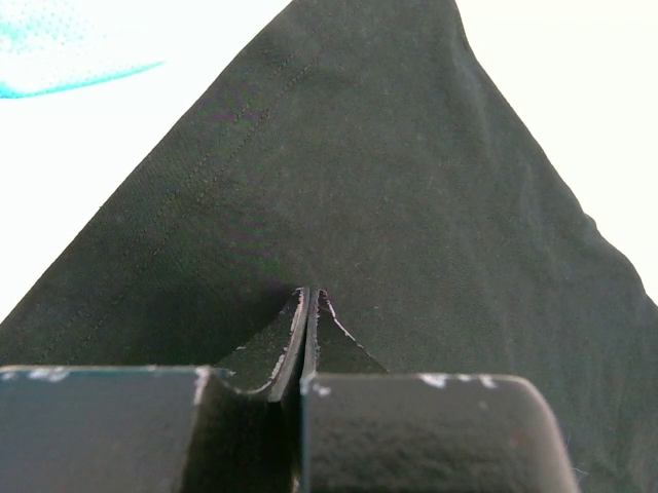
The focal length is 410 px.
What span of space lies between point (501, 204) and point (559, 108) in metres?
0.090

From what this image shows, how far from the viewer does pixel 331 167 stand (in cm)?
16.4

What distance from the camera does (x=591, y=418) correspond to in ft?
0.880

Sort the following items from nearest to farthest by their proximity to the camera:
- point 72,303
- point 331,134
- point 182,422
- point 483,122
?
point 182,422
point 72,303
point 331,134
point 483,122

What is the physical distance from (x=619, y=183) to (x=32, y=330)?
0.358 m

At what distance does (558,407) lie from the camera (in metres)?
0.248

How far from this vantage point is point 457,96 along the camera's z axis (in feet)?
0.670

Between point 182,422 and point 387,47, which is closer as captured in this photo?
point 182,422

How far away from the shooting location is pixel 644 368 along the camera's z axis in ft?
1.014

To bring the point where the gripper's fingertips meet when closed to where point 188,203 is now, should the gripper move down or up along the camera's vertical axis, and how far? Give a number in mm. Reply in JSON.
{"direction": "up", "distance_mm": 33}

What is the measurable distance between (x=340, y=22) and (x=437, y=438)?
0.579 ft

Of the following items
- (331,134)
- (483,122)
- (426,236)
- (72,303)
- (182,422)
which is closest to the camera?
(182,422)

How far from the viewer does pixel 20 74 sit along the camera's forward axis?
110 mm

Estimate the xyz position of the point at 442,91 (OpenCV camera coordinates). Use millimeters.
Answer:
(57, -79, 199)

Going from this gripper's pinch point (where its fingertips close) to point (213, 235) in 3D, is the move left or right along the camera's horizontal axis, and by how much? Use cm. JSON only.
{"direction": "left", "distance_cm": 3.4}

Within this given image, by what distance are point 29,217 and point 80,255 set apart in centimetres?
1.6

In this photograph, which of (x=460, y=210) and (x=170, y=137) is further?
(x=460, y=210)

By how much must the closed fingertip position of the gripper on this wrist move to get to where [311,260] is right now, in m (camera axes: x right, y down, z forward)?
(-0.001, -0.014, 0.009)

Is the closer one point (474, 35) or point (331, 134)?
point (331, 134)

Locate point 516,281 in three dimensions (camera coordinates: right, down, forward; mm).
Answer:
(107, 17, 228)

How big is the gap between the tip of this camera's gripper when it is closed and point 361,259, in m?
0.032

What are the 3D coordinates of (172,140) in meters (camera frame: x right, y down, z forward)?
(-0.051, -0.036, 0.132)

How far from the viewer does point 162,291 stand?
0.130m

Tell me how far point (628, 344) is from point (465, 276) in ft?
0.617

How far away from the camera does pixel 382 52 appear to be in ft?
0.590

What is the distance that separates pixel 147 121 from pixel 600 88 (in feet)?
1.000

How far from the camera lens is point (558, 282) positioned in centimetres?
25.0
